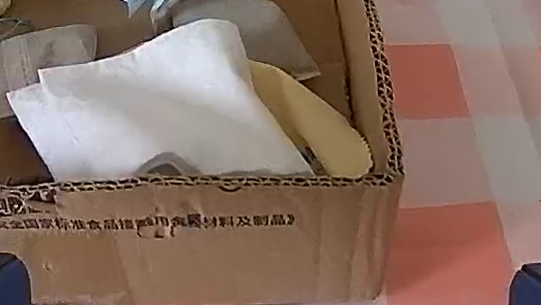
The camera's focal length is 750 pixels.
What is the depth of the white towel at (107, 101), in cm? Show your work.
Real size: about 10.8 cm
Edges: (10, 104), (258, 97)
Size in pixels = sqrt((258 - 10)^2 + (104 - 97)^2) = 248 px
Depth = focal length * real size / size in pixels = 750 * 10.8 / 248 = 32.7 cm
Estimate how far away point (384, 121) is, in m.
0.264
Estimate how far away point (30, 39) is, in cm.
35.7
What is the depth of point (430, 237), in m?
0.317
